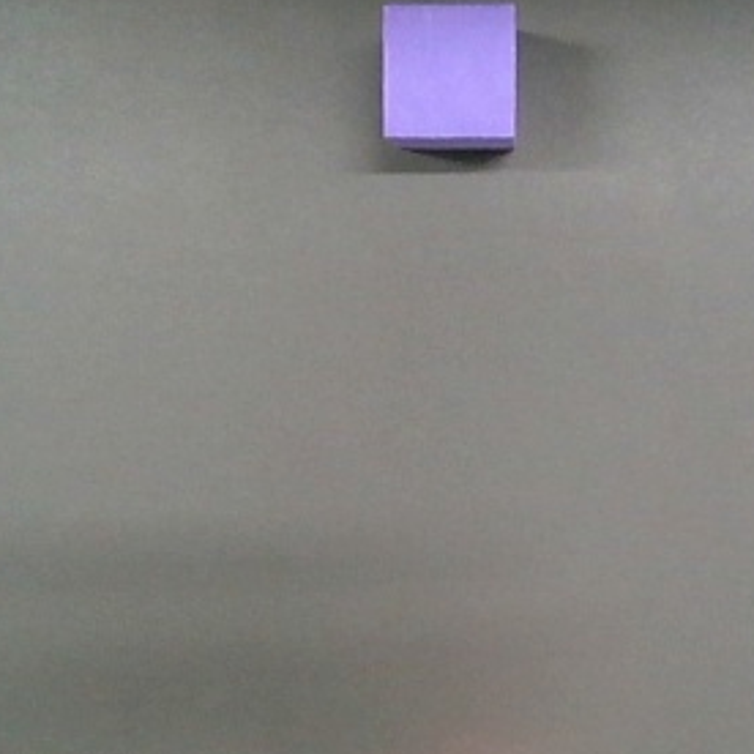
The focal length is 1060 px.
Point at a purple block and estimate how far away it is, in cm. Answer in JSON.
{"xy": [449, 56], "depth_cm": 48.7}
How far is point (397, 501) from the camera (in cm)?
57.8
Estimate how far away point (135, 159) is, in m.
0.55
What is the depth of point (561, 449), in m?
0.57
